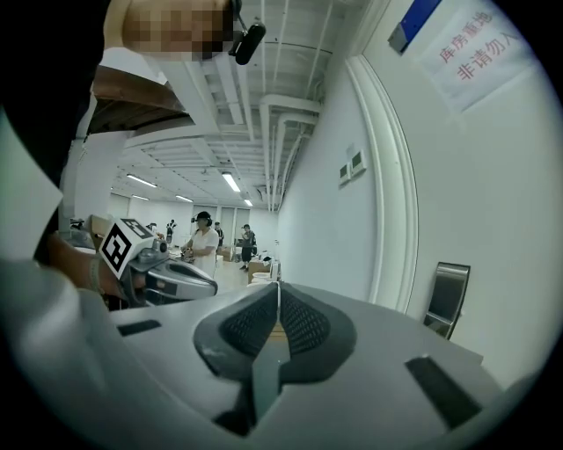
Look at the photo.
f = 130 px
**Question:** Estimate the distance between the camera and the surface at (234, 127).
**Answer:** 1.36 m.

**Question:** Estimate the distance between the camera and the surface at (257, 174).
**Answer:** 2.94 m.

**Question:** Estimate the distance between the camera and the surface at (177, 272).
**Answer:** 0.16 m.

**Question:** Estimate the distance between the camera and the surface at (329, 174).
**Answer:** 0.78 m.

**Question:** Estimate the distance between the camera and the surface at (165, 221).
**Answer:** 3.47 m.

